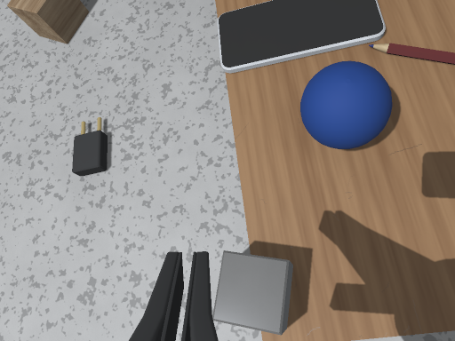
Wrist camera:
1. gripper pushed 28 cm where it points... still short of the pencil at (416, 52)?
no
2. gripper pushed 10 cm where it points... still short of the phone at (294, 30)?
yes
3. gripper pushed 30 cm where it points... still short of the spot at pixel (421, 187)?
no
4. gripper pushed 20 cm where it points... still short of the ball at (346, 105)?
no
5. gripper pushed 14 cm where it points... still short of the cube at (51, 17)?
yes
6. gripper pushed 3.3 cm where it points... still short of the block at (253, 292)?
yes
